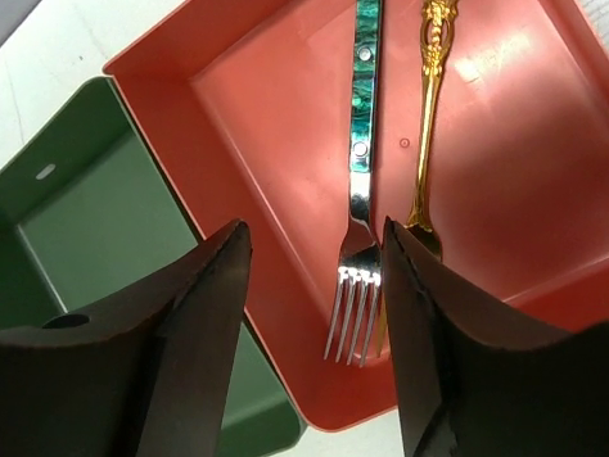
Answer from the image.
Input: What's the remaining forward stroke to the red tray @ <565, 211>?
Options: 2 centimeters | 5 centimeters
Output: 5 centimeters
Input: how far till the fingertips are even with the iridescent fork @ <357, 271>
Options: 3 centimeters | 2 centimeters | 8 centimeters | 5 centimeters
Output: 5 centimeters
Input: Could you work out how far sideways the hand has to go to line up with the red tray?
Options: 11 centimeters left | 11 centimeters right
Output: 11 centimeters right
